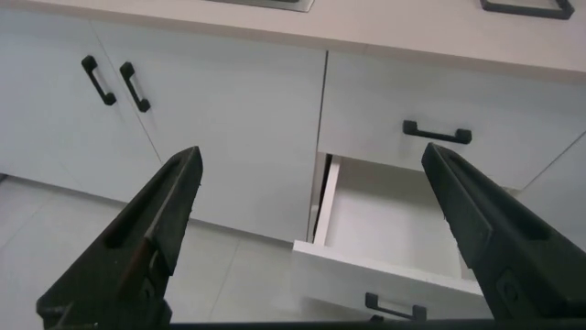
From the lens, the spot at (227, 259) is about 100.0 cm away.
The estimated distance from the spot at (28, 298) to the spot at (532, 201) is 133.6 cm.
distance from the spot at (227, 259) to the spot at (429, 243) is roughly 62.9 cm
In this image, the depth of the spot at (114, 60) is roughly 54.1 cm.
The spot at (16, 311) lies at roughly 90.2 cm from the camera.
